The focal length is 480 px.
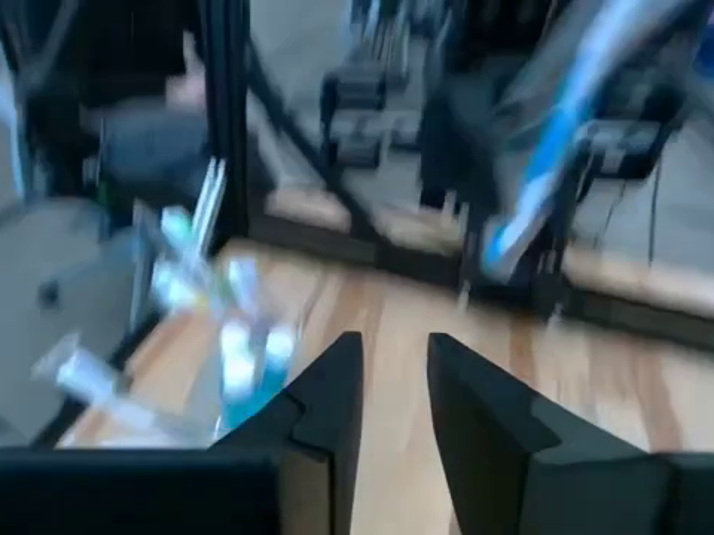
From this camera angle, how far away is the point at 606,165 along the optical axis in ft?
0.890

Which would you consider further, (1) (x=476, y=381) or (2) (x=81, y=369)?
(2) (x=81, y=369)

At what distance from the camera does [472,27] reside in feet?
0.836

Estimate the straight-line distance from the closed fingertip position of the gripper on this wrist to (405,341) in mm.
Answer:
426

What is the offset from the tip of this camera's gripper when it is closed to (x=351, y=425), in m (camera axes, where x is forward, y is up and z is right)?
(-0.034, -0.006, -0.010)

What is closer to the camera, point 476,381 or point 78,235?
point 476,381

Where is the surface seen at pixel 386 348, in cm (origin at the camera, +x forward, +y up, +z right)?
(51.5, -8.6, 3.1)

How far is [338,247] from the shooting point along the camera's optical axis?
631 millimetres

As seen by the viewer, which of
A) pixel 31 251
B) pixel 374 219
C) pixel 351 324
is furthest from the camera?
pixel 31 251

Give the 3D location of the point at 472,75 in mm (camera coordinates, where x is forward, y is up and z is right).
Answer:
(245, 98, 58)

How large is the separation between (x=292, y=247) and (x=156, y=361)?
22.8cm

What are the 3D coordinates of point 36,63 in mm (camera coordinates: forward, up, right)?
(584, 253, -396)

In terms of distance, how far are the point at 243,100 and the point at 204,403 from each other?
0.324 meters

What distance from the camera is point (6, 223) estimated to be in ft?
6.375

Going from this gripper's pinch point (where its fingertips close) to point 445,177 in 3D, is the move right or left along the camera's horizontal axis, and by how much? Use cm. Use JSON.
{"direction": "right", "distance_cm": 3.6}

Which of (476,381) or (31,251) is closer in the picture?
(476,381)

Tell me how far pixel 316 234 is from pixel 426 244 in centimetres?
15.2

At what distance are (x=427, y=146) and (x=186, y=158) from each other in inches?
44.03

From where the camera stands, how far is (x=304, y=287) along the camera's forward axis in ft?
1.909

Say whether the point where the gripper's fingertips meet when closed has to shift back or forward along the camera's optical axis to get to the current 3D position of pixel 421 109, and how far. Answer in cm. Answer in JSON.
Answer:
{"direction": "forward", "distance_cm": 14.2}

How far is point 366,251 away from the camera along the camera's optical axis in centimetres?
63.0

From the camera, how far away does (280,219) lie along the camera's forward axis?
2.198 feet

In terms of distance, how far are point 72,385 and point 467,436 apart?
0.837 ft

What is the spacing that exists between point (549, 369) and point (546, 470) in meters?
0.507

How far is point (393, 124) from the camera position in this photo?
0.860ft

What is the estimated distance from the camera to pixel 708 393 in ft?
1.695

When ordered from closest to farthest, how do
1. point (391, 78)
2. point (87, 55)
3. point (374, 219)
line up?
point (391, 78), point (374, 219), point (87, 55)
